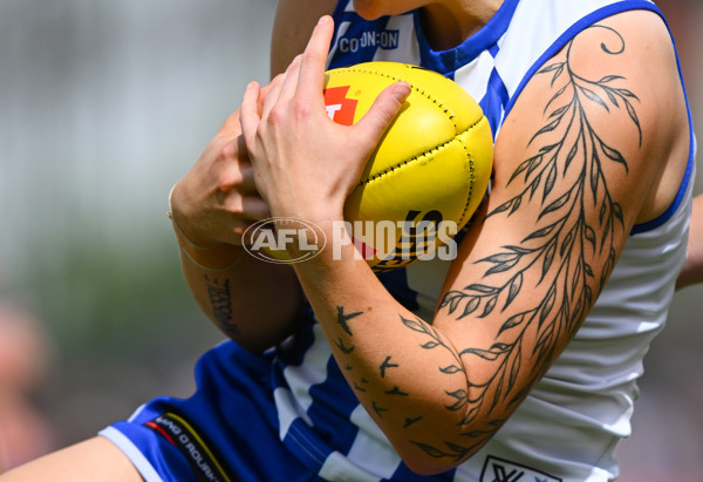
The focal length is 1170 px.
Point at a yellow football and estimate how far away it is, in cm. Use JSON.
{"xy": [411, 161], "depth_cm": 96.5}
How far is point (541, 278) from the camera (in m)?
0.962
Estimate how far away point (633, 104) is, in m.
0.958
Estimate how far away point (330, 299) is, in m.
0.954
